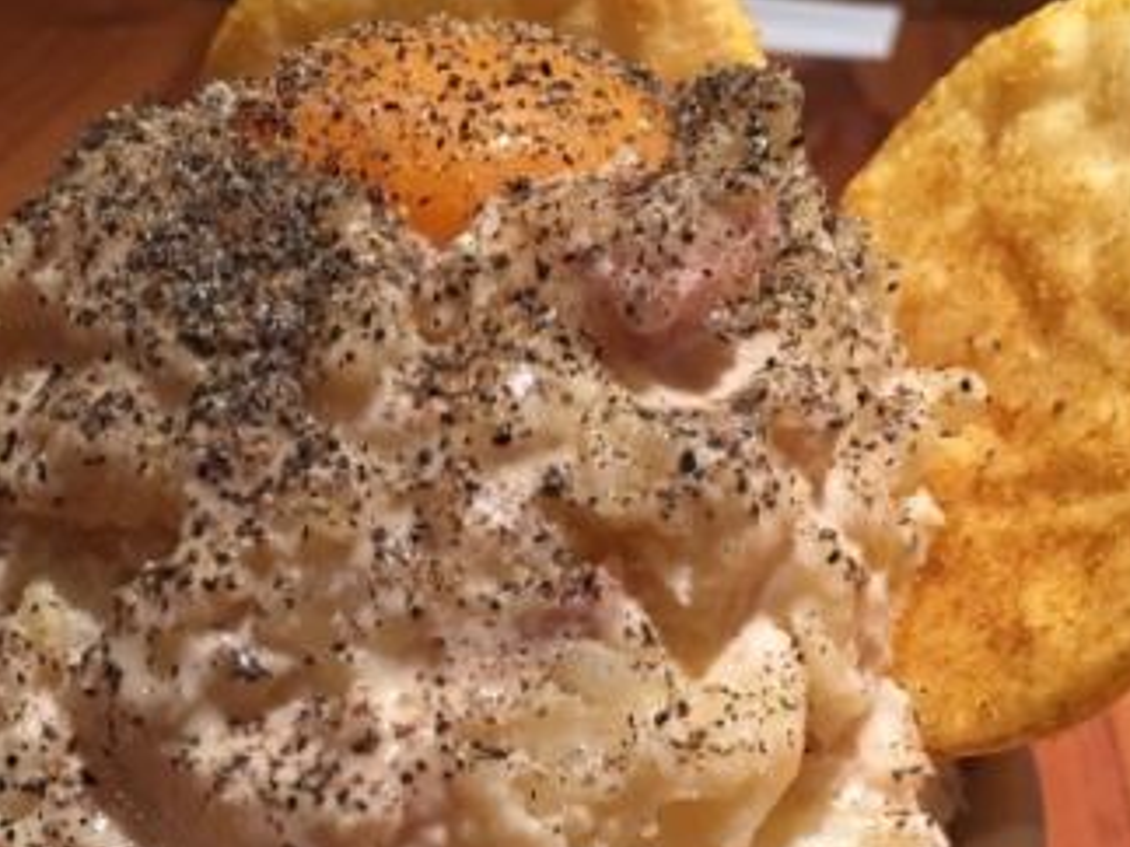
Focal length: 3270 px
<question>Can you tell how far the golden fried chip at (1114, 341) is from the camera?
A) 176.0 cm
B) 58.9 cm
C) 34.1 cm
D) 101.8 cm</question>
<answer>C</answer>
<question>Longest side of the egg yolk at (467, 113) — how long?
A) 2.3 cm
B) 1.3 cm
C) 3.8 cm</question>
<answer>C</answer>
